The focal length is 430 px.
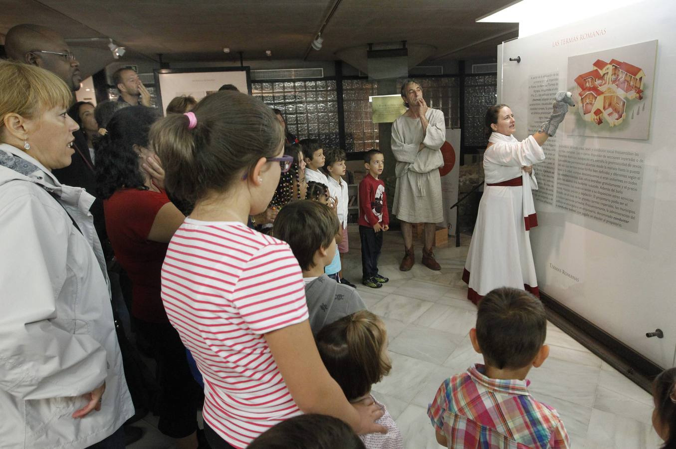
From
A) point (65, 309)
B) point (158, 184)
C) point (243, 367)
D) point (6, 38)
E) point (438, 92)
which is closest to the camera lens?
point (243, 367)

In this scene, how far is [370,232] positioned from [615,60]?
2.41 meters

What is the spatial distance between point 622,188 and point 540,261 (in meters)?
1.13

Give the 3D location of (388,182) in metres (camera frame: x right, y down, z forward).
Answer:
(0.75, -0.61, 6.32)

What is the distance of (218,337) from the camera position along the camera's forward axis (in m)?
0.85

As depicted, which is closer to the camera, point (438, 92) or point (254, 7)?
point (254, 7)

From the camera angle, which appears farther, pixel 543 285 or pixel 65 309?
pixel 543 285

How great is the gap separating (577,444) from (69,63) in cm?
329

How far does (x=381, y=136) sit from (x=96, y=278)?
5.23 metres

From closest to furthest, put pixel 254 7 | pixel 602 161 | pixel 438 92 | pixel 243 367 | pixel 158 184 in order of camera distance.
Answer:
pixel 243 367
pixel 158 184
pixel 602 161
pixel 254 7
pixel 438 92

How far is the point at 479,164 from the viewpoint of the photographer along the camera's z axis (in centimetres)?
692

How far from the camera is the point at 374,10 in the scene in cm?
380

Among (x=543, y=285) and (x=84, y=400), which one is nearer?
(x=84, y=400)

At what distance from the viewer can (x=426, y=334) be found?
322 centimetres

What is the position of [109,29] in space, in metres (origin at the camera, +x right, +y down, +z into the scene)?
(-2.09, -1.79, 3.95)

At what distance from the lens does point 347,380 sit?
4.15ft

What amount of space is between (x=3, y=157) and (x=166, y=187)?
1.66 ft

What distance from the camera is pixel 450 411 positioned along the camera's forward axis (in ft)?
4.25

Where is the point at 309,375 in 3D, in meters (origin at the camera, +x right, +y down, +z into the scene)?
(-0.05, 0.29, 0.83)

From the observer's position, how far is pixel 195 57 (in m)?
6.31

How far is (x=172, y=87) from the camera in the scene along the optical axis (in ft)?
17.9

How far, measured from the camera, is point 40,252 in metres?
1.01

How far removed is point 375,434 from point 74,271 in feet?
3.09
